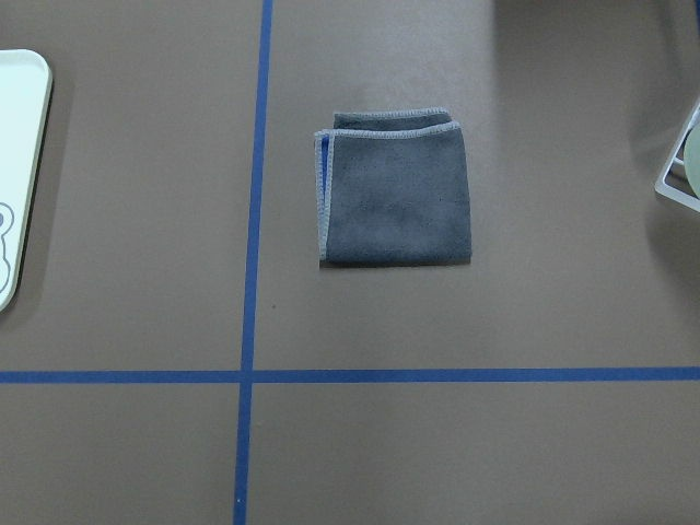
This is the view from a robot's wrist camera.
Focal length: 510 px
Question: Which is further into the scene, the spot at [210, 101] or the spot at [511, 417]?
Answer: The spot at [210, 101]

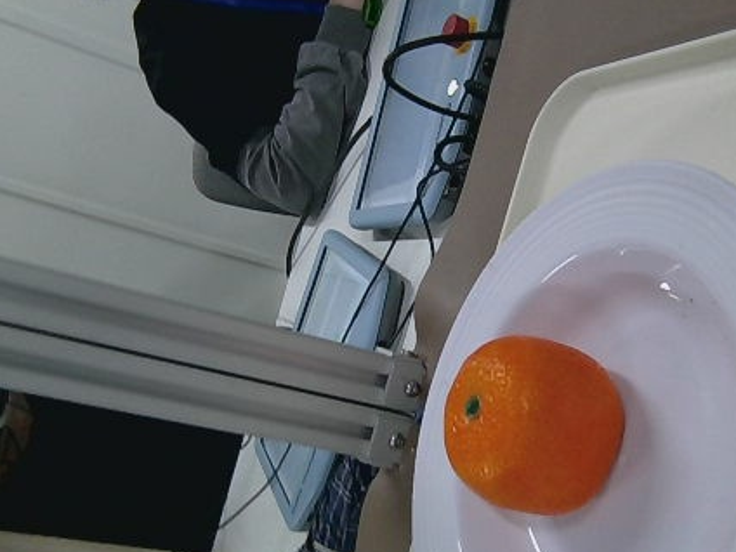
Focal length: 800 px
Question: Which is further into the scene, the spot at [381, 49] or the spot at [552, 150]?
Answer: The spot at [381, 49]

